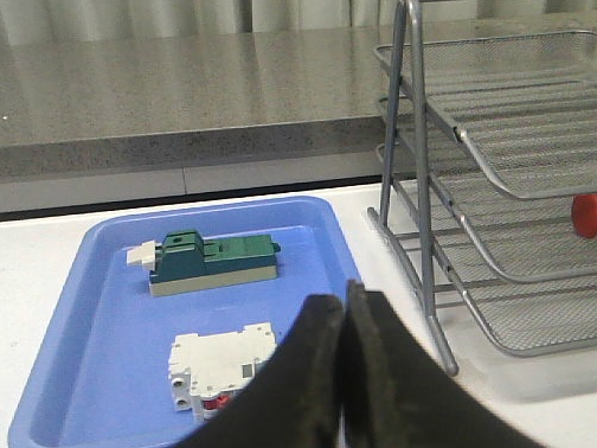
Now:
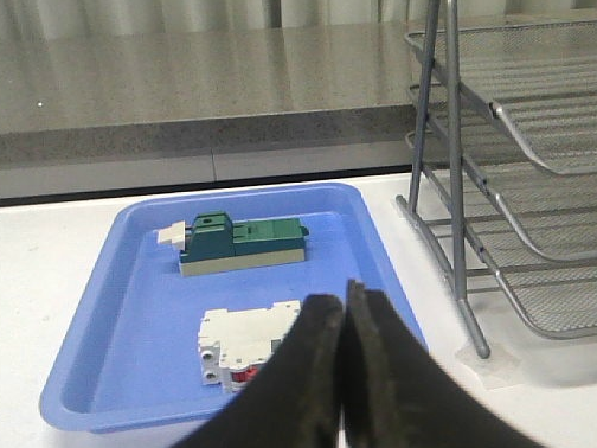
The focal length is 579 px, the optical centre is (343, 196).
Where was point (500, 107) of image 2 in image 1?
[464, 130]
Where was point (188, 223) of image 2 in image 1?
[158, 242]
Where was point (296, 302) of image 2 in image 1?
[267, 325]
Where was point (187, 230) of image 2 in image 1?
[157, 249]
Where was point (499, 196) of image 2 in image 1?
[464, 218]
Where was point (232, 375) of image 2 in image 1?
[203, 402]
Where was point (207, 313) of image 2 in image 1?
[178, 338]
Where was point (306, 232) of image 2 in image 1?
[277, 249]
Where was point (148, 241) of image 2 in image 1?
[118, 260]
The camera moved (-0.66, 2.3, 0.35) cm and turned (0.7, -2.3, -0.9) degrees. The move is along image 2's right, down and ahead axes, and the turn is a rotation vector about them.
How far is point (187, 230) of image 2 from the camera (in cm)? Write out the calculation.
In image 1: (157, 249)
Lens distortion: small
With the camera's turn undone = (157, 249) rotated by (-0.7, 2.3, 0.9) degrees = (181, 253)
Parallax in y = 253 - 230 = 23 px
Pixels from centre = 253 - 196 = 57 px
Depth = (focal length × move down - pixels from centre × move ahead) / parallax = (579 × 2.3 - 57 × 0.35) / 23 = (1331.7 - 19.95) / 23 = 1311.75 / 23 = 57.0 cm
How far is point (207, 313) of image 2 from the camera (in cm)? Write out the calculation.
In image 1: (178, 338)
Lens distortion: small
With the camera's turn undone = (178, 338) rotated by (-0.7, 2.3, 0.9) degrees = (200, 342)
Parallax in y = 342 - 313 = 29 px
Pixels from centre = 342 - 196 = 146 px
Depth = (focal length × move down - pixels from centre × move ahead) / parallax = (579 × 2.3 - 146 × 0.35) / 29 = (1331.7 - 51.1) / 29 = 1280.6 / 29 = 44.2 cm
